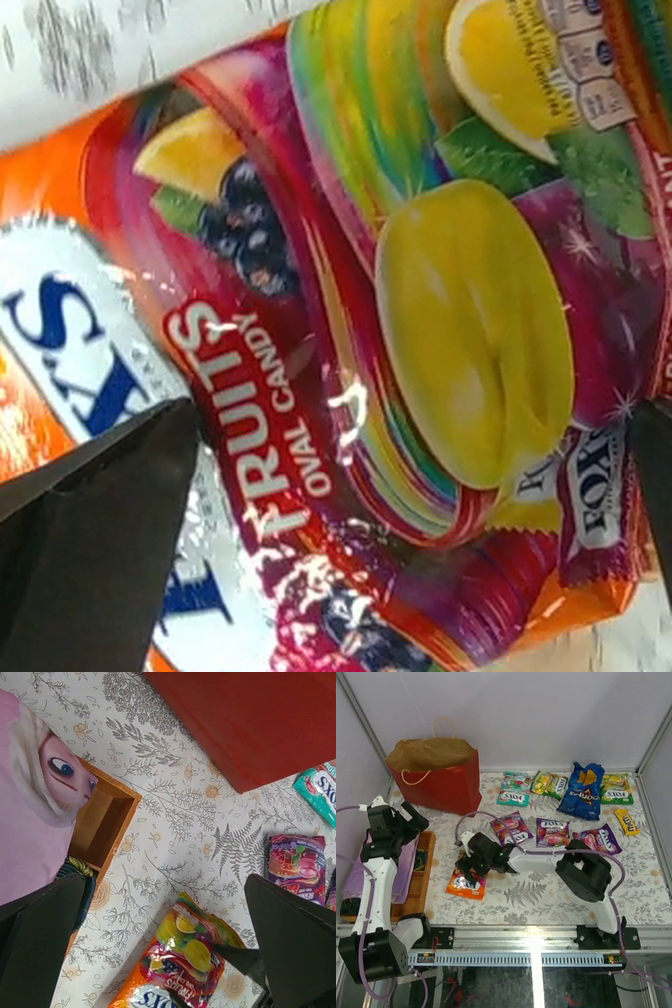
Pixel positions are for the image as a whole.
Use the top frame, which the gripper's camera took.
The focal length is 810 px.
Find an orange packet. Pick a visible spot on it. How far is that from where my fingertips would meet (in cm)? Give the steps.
Where the fingertips would meet: pixel (413, 417), depth: about 14.9 cm
Orange packet: pixel (390, 328), depth: about 13.7 cm
Ahead = object depth - fingertip depth = 13.7 - 14.9 = -1.2 cm
Right of the fingertips: about -0.4 cm
Down from the fingertips: about -1.7 cm
Distance = sqrt(ahead^2 + right^2 + down^2) = sqrt((-1.2)^2 + (-0.4)^2 + (-1.7)^2) = 2.1 cm
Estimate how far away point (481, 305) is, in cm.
13.5
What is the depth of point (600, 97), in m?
0.133
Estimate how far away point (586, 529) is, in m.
0.147
